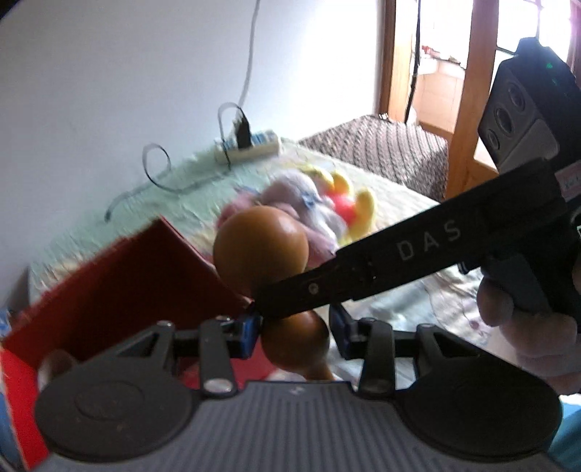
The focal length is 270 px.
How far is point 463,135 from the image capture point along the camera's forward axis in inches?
47.96

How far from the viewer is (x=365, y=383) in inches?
2.42

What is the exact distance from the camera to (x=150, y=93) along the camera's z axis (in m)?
0.52

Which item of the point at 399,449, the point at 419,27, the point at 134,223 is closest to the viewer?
the point at 399,449

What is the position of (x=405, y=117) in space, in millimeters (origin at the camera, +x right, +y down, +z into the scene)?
(675, -791, 1496)

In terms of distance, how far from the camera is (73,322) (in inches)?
9.43

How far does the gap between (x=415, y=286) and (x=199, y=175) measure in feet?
1.78

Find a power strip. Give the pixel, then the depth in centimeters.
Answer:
[250, 149], 64.0 centimeters

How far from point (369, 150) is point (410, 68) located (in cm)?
88.7

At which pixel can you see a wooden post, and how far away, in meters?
(471, 97), 1.062 meters

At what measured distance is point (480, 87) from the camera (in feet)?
3.26

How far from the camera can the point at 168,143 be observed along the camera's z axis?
2.073 ft

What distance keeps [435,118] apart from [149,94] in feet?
7.33

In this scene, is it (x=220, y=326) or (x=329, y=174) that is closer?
(x=220, y=326)

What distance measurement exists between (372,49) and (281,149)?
2.960 ft

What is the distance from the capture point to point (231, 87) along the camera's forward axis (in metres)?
0.69

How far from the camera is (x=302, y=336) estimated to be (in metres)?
0.12

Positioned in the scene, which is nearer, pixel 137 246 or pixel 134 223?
pixel 137 246

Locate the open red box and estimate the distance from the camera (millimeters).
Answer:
(120, 279), 280 millimeters

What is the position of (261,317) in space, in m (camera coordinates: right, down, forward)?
(-0.018, 0.037, 0.126)
